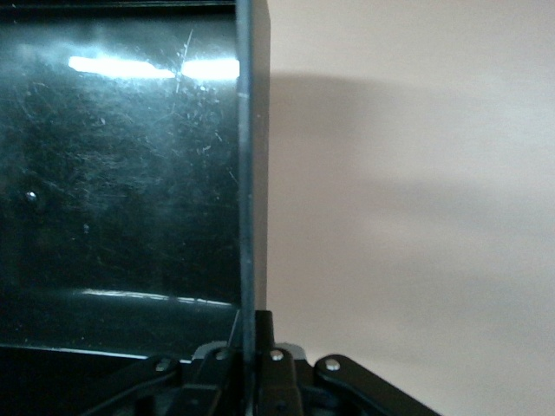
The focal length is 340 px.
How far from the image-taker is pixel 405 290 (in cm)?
32.4

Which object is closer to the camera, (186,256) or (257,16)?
(257,16)

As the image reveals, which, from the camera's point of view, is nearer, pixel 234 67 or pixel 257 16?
pixel 257 16

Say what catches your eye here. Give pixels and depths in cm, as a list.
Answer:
- box (121, 173): 22.1 cm

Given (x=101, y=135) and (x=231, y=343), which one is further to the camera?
(x=101, y=135)

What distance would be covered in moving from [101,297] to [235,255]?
0.351 feet

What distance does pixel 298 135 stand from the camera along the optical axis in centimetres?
30.1

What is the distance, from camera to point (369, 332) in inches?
13.33

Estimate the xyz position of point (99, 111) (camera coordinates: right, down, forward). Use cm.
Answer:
(-11.4, -6.2, 21.0)

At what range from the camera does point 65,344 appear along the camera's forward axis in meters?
0.25

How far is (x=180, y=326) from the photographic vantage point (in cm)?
24.0

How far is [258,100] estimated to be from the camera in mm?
121

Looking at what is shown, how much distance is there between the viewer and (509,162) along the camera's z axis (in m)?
0.29

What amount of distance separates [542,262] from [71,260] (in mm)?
395

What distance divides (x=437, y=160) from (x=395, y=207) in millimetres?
54

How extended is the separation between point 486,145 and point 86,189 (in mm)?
316

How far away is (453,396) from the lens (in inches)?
13.59

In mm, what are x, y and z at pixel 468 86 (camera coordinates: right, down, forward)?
(157, -102, 276)
